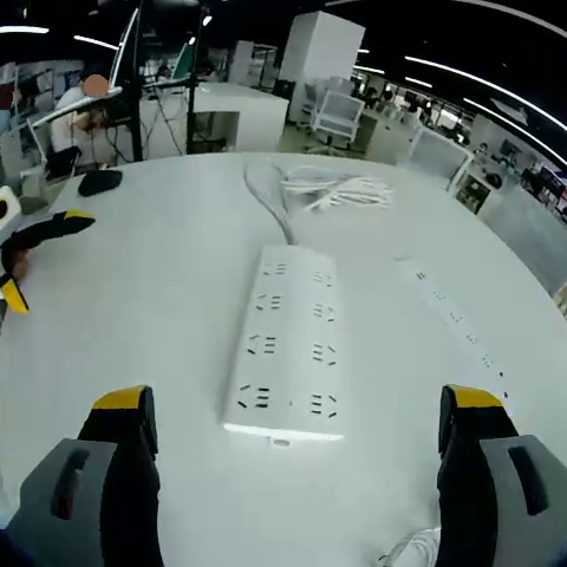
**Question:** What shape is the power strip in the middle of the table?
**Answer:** a long rectangle

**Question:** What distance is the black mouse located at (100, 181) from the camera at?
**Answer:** Roughly 343 mm.

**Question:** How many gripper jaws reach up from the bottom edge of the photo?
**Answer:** two jaws

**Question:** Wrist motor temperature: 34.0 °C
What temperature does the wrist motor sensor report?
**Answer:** The wrist motor sensor reports 34.0 °C.

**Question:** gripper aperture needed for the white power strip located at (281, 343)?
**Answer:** Roughly 91 mm.

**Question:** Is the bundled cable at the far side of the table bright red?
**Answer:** No, the bundled cable is white, not red.

